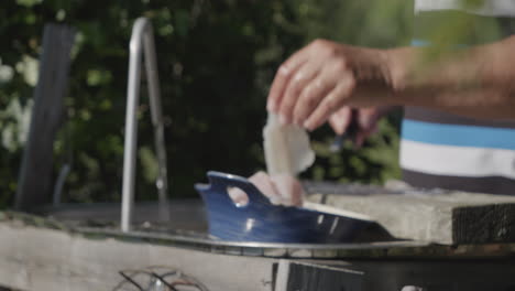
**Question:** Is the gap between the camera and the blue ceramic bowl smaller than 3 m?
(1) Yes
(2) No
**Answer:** (1)

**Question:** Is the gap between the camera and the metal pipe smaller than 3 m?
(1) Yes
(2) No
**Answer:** (1)

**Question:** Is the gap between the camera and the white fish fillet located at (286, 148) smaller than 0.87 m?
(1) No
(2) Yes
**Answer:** (1)

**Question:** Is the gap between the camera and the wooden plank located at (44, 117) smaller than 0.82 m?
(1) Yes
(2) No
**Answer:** (2)

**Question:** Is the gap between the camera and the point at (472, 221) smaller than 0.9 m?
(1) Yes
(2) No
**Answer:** (2)

